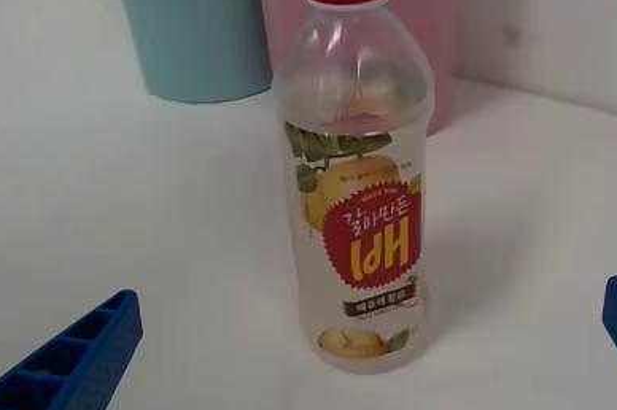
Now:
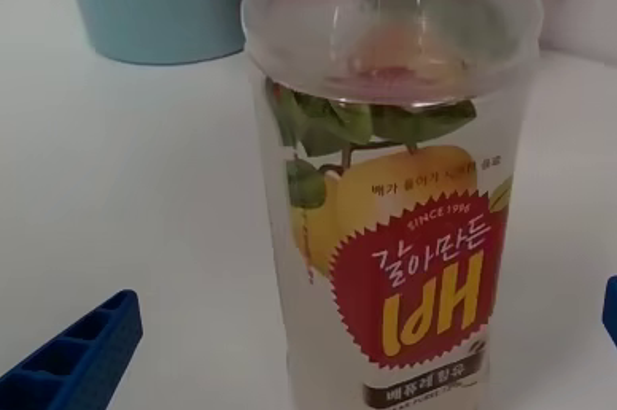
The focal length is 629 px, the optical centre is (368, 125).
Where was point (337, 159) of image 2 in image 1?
[322, 163]
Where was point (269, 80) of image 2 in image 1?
[286, 122]
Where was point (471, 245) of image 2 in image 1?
[400, 212]
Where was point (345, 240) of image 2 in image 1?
[328, 209]
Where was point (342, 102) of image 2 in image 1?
[323, 134]
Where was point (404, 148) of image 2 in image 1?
[356, 157]
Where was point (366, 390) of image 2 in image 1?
[345, 304]
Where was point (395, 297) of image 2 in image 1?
[357, 242]
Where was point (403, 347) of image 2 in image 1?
[364, 274]
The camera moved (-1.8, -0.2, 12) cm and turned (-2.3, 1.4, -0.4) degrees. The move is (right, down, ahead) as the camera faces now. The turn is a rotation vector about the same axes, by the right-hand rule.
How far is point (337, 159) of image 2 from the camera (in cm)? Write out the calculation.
Match in image 1: (322, 163)
Lens distortion: small
Without the rotation = (322, 163) rotated by (2.3, -1.4, 0.4) degrees = (306, 137)
Disparity in x = 306 - 337 = -31 px
Pixels from centre = 306 - 368 = -62 px
Depth = (focal length * move right - pixels from centre * move ahead) / disparity = (629 * (-1.8) - (-62) * 12) / (-31) = (-1132.2 - (-744)) / (-31) = -388.2 / (-31) = 12.5 cm
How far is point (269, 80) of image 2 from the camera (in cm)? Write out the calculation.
Match in image 1: (286, 122)
Lens distortion: small
Without the rotation = (286, 122) rotated by (2.3, -1.4, 0.4) degrees = (270, 96)
Disparity in y = 96 - 80 = 16 px
Pixels from centre = 96 - 125 = -29 px
Depth = (focal length * move down - pixels from centre * move ahead) / disparity = (629 * (-0.2) - (-29) * 12) / 16 = (-125.8 - (-348)) / 16 = 222.2 / 16 = 13.9 cm
